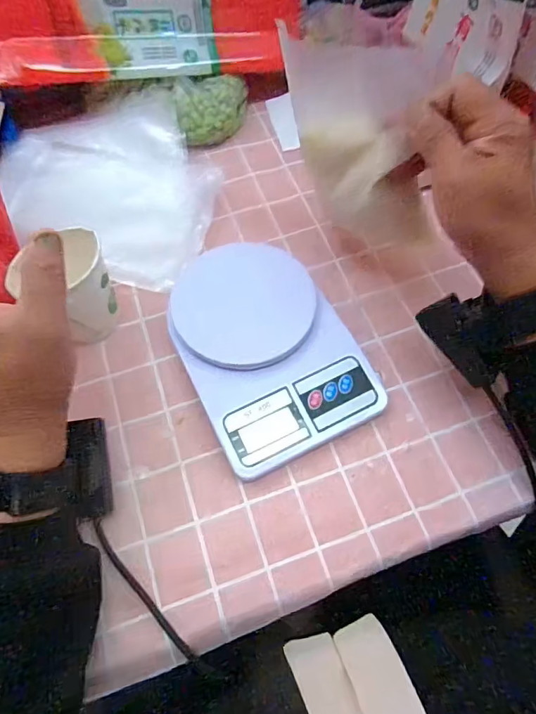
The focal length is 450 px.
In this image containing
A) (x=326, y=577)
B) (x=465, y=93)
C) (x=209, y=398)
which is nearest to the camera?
(x=465, y=93)

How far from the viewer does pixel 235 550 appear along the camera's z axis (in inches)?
13.10

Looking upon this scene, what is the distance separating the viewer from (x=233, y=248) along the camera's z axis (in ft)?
1.33

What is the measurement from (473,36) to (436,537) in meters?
0.42

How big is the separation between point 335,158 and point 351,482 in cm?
25.3

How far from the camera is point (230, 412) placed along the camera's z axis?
356 mm

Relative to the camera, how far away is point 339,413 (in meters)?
0.36

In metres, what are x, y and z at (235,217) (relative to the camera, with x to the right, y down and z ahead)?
(-0.033, -0.146, 0.472)

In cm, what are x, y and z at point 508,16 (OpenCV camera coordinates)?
(18.6, -26.3, 34.9)

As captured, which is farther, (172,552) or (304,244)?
(304,244)

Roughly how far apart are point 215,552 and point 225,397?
4.55 inches

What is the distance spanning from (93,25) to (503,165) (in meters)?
0.43

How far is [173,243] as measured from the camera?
0.44 m

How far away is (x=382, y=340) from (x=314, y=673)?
256 mm

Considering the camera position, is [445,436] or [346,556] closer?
[346,556]

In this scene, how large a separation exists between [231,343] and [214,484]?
0.12 metres

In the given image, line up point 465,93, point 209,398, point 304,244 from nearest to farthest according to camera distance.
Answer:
point 465,93 → point 209,398 → point 304,244

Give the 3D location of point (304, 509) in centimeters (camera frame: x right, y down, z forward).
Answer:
(2.8, 11.6, 34.3)

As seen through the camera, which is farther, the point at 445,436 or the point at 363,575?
the point at 445,436

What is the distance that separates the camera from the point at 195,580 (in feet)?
1.06

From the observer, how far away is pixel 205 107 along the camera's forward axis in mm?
492

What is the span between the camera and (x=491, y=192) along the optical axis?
27.7 centimetres

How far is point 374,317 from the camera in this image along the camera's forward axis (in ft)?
1.36
